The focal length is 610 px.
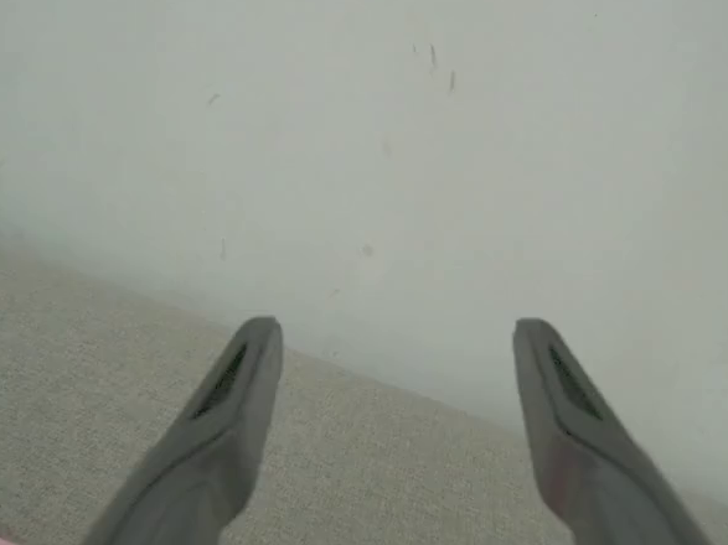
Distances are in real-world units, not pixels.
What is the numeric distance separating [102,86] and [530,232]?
1.216ft

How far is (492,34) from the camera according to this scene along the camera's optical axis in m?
0.426

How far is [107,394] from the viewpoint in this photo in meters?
0.340

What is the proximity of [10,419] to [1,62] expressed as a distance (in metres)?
0.361

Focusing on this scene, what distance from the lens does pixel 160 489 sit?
0.074 metres

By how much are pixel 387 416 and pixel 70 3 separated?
1.339 feet

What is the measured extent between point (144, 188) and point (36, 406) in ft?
0.879

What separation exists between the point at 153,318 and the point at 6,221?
27.4cm

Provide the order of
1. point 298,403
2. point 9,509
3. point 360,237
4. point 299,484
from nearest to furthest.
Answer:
point 9,509
point 299,484
point 298,403
point 360,237

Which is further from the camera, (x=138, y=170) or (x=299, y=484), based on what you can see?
(x=138, y=170)

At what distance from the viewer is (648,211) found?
0.445 metres

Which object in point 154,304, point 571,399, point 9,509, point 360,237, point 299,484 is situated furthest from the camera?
point 360,237

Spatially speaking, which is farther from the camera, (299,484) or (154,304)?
(154,304)

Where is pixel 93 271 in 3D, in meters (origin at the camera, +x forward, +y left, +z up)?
(0.593, 0.255, 0.000)

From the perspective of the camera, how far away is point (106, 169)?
21.47 inches

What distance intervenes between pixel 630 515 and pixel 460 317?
452mm

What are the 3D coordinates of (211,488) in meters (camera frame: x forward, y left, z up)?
(0.079, 0.019, -0.027)

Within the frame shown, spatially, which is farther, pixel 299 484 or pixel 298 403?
pixel 298 403

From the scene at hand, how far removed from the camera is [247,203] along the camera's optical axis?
52.5cm

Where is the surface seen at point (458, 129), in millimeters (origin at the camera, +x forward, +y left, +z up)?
(457, -71, 108)

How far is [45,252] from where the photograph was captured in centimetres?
59.8

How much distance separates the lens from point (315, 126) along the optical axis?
0.484m

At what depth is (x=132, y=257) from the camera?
0.576m
